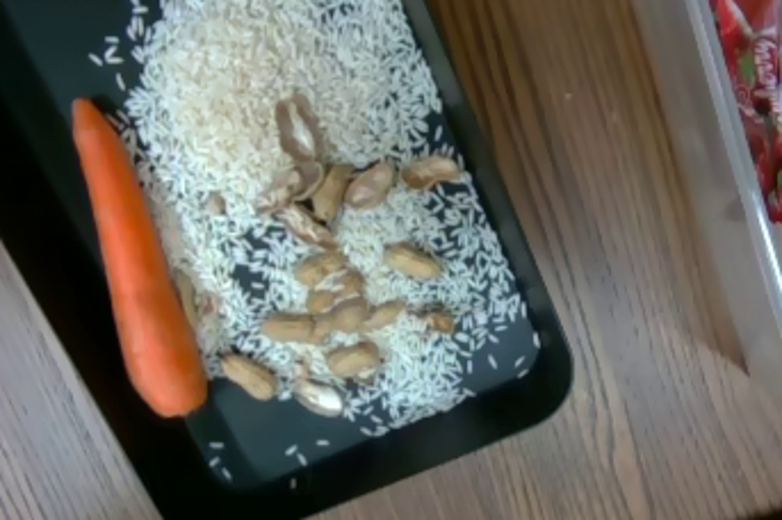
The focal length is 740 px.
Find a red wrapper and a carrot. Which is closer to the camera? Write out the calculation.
Red wrapper: at (753, 65), depth ≈ 27.1 cm
Carrot: at (153, 331), depth ≈ 30.7 cm
Depths: 27.1 < 30.7
Closer: red wrapper
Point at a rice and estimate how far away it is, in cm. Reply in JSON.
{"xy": [281, 26], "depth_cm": 29.7}
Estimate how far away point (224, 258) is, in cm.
31.9
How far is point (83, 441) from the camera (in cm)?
34.5
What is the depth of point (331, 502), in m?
0.343
